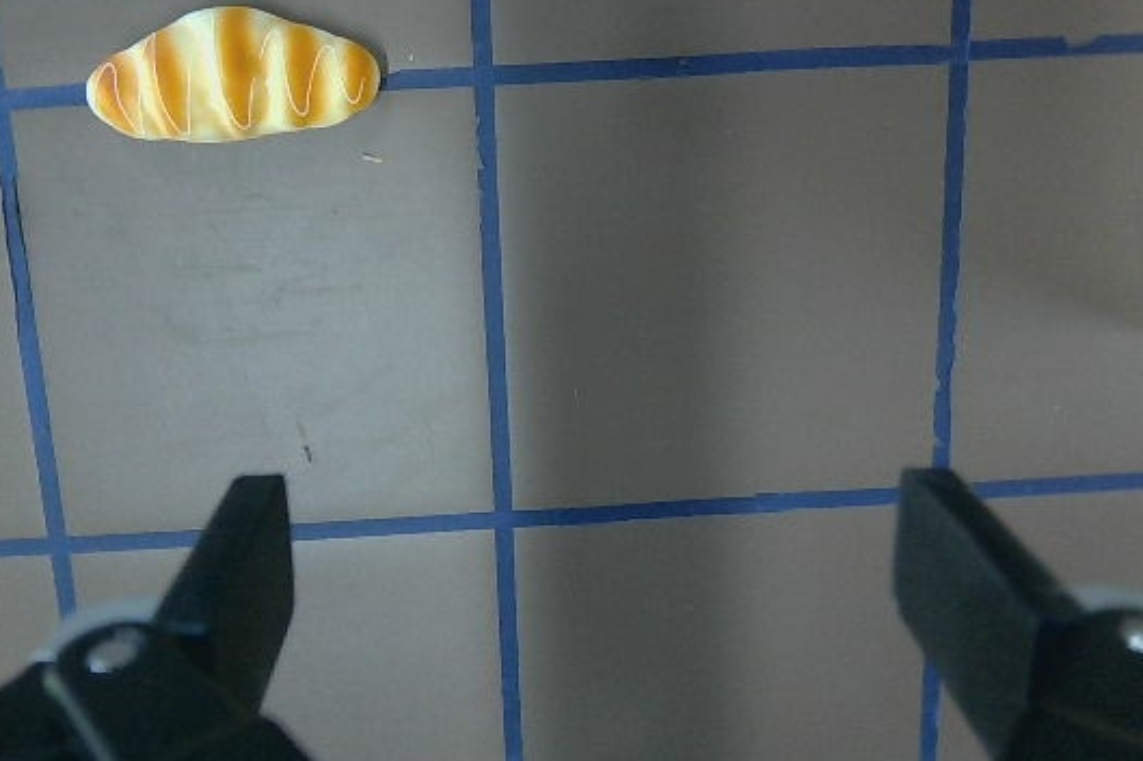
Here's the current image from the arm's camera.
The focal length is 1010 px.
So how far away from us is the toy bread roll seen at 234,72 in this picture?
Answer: I'd estimate 462 mm.
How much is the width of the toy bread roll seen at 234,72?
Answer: That'd be about 60 mm.
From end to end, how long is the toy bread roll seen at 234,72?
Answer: Somewhere around 133 mm.
